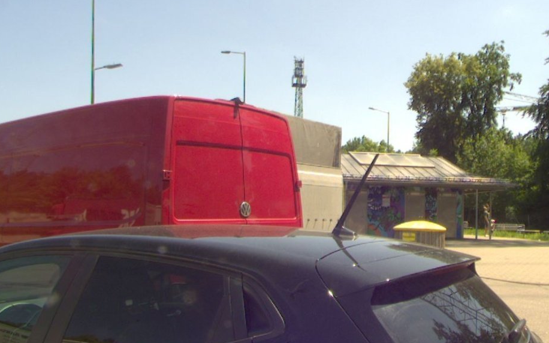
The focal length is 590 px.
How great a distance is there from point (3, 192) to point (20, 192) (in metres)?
0.36

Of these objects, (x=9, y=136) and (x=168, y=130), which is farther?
(x=9, y=136)

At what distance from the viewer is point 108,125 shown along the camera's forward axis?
5649 millimetres

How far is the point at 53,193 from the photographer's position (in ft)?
20.0

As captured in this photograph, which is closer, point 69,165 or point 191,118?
point 191,118

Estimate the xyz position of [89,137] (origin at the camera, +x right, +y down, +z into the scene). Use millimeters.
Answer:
(-1716, -299, 5808)

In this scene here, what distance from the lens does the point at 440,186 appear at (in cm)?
2792

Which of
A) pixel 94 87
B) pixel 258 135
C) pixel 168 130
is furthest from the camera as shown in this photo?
pixel 94 87

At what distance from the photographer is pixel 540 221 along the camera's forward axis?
56.2 metres

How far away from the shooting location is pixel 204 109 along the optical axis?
538cm

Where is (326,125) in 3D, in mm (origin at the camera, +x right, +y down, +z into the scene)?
(830, -702, 9305)

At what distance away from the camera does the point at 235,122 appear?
18.5 feet

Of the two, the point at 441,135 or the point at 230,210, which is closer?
the point at 230,210

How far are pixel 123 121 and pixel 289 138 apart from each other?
5.49ft

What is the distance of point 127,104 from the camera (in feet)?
18.2

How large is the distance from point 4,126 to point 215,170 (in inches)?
122

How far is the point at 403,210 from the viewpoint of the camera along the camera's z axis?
95.8ft

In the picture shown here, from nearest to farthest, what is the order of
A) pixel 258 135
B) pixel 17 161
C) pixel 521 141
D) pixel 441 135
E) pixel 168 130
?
pixel 168 130 → pixel 258 135 → pixel 17 161 → pixel 521 141 → pixel 441 135

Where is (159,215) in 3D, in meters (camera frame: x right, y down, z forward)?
(-0.94, 0.35, 4.99)

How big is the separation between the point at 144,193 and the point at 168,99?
79 cm

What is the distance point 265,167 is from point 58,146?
2.09 m

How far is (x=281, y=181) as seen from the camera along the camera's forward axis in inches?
237

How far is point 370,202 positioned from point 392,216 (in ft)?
4.36
